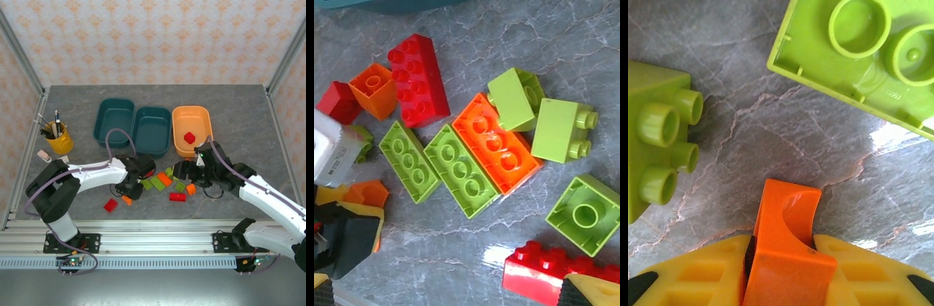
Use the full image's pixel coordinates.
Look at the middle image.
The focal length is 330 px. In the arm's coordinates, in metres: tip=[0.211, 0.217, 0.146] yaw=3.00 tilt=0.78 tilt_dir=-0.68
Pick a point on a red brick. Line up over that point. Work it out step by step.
Red brick: pixel (534, 269)
Where the gripper would land: (577, 216)
Error right in the image ≈ -0.021 m
Error up in the image ≈ -0.032 m
Image right, in the arm's axes = (cos(yaw), sin(yaw)) = (cos(3.00), sin(3.00)) = (-0.990, 0.141)
Image up, in the arm's axes = (-sin(yaw), cos(yaw)) = (-0.141, -0.990)
Move = error right × image right + error up × image up = -0.021 × (-0.990, 0.141) + (-0.032) × (-0.141, -0.990) = (0.025, 0.029) m
Goal = tip + move = (0.211, 0.217) + (0.025, 0.029) = (0.236, 0.246) m
Distance to move = √(0.025² + 0.029²) = 0.038 m
Lined up already (within 0.02 m)? 0.038 ≥ 0.02, so no
